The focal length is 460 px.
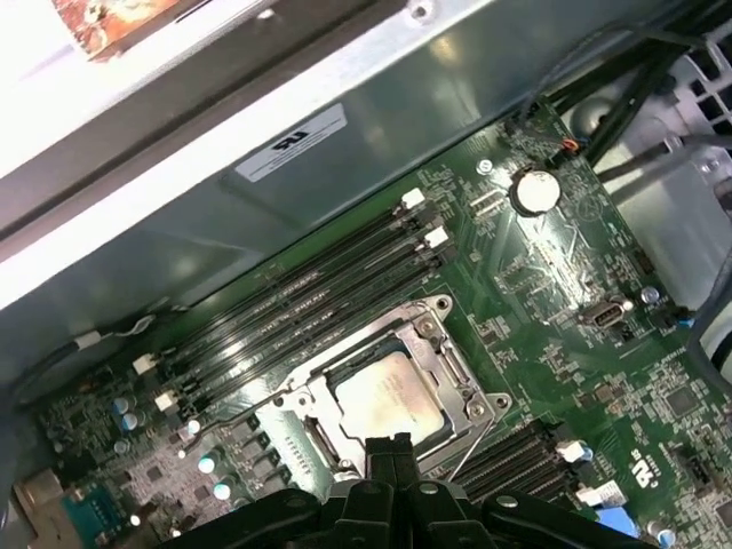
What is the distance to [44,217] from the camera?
0.076m

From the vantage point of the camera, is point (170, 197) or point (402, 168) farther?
point (402, 168)

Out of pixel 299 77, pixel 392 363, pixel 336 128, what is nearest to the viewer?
pixel 299 77

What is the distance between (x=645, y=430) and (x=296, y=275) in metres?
0.185

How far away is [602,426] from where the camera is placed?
21.8 cm

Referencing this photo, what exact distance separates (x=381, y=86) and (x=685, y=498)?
0.239 metres

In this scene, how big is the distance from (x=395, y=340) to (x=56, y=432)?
6.92 inches

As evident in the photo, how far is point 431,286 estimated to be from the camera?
222mm

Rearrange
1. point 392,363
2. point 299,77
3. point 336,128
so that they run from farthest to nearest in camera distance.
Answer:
1. point 392,363
2. point 336,128
3. point 299,77

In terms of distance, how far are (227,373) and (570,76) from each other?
226mm

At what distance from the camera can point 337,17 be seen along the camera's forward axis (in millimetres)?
72

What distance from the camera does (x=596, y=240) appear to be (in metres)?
0.218

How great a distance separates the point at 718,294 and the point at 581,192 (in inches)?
2.87

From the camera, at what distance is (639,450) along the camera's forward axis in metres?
0.217

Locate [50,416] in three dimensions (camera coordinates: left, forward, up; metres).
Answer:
(0.160, 0.230, -0.070)

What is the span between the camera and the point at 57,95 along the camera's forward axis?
247mm

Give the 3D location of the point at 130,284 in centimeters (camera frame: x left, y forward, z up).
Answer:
(7.7, 15.0, -0.2)

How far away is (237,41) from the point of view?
0.239 feet

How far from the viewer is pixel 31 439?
0.222 m

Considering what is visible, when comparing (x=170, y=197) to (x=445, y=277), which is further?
(x=445, y=277)

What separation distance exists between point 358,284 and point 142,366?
0.353 ft

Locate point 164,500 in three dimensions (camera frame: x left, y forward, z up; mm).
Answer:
(101, 227, -112)

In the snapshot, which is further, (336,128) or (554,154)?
(554,154)
